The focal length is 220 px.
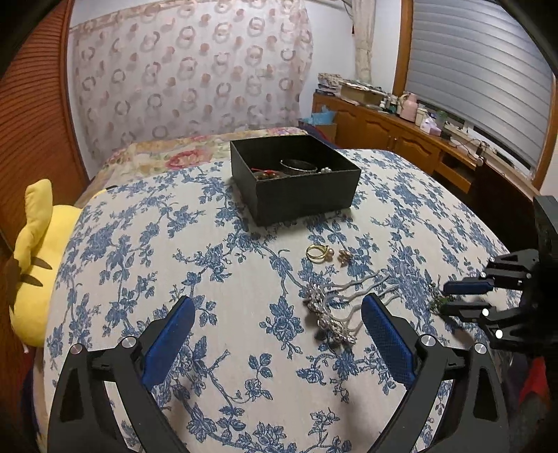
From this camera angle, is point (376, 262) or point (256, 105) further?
point (256, 105)

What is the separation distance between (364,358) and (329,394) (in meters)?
0.040

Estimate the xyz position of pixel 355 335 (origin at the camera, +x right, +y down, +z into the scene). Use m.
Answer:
(0.060, 0.077, 0.149)

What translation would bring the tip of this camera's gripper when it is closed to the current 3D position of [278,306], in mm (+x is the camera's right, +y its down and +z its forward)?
(0, 21, 35)

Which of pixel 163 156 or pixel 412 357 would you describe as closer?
pixel 412 357

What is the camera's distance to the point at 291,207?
0.751 ft

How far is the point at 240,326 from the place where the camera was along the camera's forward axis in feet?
0.496

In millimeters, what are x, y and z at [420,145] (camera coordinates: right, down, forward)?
(930, -604, 1091)

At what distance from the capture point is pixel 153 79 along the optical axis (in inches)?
49.27

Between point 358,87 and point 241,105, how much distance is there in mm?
1094

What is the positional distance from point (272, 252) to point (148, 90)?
205.2 centimetres

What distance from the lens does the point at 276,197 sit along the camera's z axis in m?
0.211

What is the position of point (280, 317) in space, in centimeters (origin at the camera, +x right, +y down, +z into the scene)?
(0.1, 6.2, 15.9)

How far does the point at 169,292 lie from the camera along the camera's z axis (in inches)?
6.53

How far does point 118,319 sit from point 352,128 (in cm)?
196.6

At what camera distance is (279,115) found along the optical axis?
1.963 m

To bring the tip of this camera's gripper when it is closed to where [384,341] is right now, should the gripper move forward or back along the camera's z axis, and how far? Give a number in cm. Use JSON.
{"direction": "back", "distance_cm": 5.0}

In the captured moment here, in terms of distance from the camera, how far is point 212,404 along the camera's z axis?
10.5cm

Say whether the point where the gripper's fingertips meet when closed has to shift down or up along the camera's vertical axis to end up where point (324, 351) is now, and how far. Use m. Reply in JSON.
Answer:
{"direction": "down", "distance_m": 0.049}

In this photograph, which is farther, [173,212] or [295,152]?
[295,152]

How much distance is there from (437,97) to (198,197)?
1998mm

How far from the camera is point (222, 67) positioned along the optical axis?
1.441 m

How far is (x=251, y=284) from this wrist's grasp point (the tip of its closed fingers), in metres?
0.054

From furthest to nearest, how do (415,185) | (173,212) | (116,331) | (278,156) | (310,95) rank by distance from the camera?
(310,95)
(415,185)
(278,156)
(173,212)
(116,331)

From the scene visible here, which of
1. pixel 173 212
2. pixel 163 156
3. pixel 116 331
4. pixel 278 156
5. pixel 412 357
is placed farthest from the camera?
pixel 163 156

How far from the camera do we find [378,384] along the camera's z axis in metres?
0.118

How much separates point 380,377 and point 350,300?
0.073 meters
